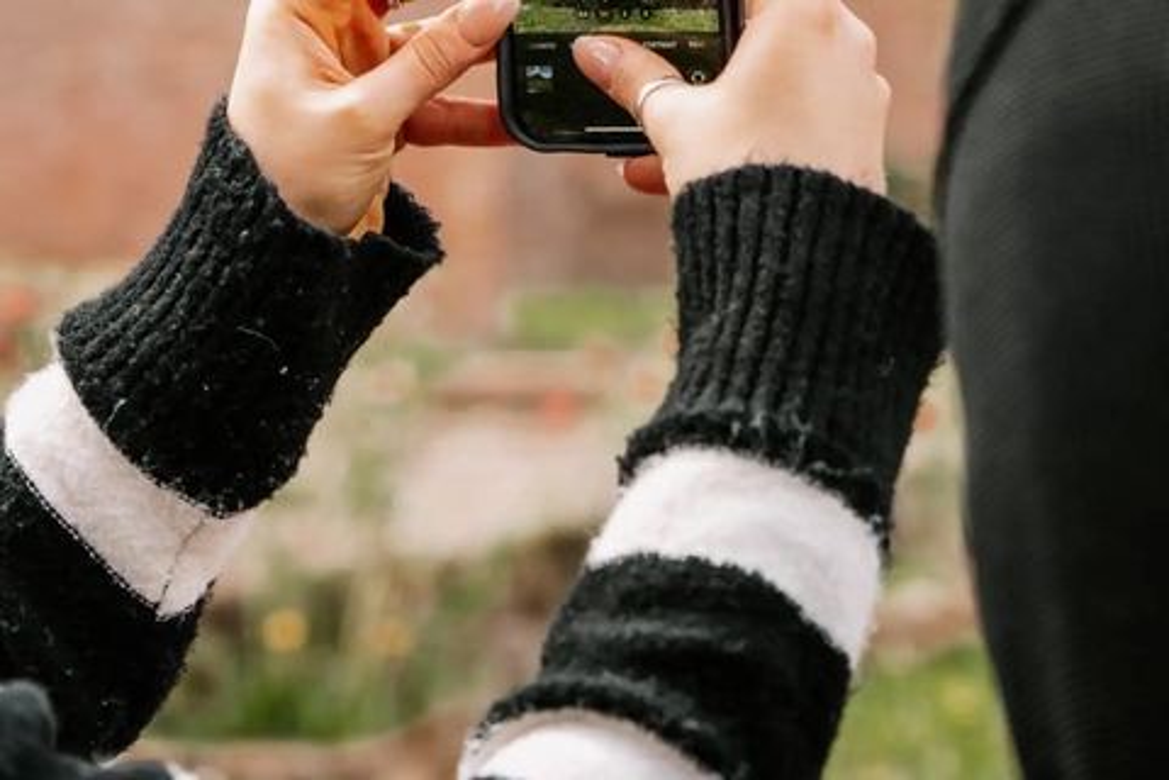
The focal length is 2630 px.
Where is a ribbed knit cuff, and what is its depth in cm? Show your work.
Pixel: (237, 327)
Opposite edges: (125, 454), (393, 191)
Span in the image = √((393 - 125)² + (454 - 191)²) = 375 px
Real span ≈ 11.0 cm
Depth = focal length × real span / span in the image = 2630 × 11.0 / 375 = 77.1 cm
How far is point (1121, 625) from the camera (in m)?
0.545
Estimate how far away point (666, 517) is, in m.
0.645
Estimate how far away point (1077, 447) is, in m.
0.543
